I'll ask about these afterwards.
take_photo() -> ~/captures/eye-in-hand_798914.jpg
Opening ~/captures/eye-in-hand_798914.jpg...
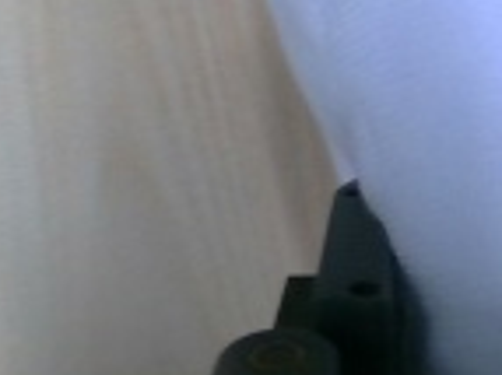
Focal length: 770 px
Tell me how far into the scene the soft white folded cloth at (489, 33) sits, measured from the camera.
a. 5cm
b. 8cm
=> b.
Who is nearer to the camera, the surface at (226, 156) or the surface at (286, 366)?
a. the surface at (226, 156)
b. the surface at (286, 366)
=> b.
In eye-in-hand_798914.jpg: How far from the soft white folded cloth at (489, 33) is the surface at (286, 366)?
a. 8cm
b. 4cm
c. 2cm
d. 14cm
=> b.
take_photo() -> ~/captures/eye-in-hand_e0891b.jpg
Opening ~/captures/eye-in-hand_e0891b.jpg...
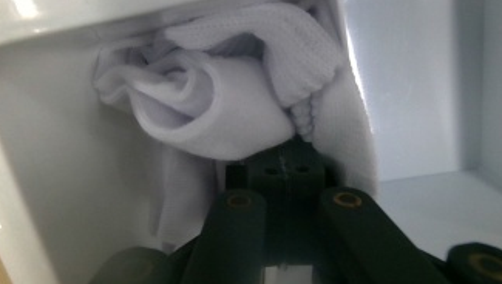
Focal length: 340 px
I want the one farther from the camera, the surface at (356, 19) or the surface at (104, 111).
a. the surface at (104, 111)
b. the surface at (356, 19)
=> b.
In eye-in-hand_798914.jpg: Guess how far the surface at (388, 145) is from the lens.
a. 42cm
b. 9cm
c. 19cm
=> b.
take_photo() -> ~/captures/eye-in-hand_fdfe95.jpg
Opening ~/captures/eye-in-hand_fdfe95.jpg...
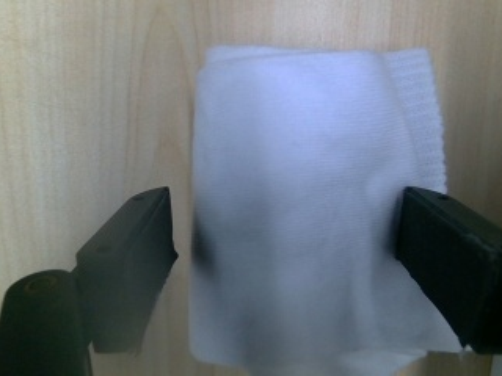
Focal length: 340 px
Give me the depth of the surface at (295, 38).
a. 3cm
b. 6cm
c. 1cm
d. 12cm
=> d.
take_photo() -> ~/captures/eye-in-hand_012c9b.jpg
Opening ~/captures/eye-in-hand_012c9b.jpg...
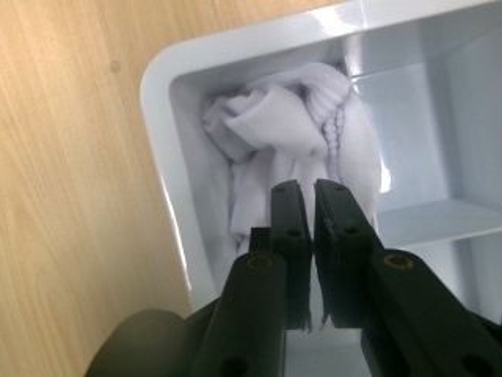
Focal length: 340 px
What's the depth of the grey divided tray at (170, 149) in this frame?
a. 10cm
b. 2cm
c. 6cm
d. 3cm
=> a.
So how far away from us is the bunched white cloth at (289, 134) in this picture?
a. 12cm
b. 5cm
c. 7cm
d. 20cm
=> a.
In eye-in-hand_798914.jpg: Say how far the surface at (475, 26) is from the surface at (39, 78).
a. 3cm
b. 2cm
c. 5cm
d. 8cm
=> d.
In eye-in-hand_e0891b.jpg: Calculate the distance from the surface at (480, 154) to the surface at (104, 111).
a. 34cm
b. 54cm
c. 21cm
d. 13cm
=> d.
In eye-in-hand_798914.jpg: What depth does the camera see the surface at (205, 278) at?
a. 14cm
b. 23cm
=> a.
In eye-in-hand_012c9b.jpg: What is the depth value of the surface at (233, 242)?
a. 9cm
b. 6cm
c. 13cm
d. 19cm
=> c.
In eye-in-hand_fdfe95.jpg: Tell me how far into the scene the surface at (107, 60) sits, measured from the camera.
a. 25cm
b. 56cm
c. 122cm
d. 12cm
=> d.
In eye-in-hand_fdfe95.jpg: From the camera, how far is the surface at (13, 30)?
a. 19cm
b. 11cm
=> b.
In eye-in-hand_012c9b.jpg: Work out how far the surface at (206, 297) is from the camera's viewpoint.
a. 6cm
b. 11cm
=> b.
